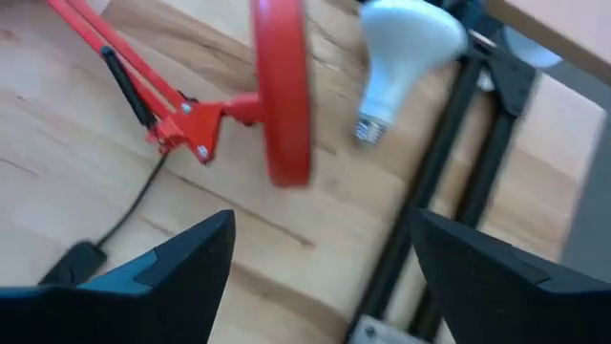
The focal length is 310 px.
For pointing at the white lightbulb at pixel (x=406, y=48), the required shift in the wrist image is up.
Compared with the jaws, the white lightbulb at pixel (x=406, y=48) is off to the right.
The z-distance from the camera to the white lightbulb at pixel (x=406, y=48) is 249mm.
